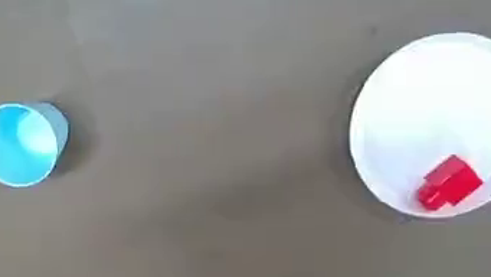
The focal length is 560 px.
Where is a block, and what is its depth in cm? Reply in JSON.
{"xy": [449, 185], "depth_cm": 55.0}
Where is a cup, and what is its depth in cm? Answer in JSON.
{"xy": [19, 146], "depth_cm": 56.0}
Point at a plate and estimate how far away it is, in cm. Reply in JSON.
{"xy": [467, 77], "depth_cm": 54.2}
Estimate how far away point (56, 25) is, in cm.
55.4
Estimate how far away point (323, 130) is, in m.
0.571
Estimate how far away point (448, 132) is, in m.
0.561
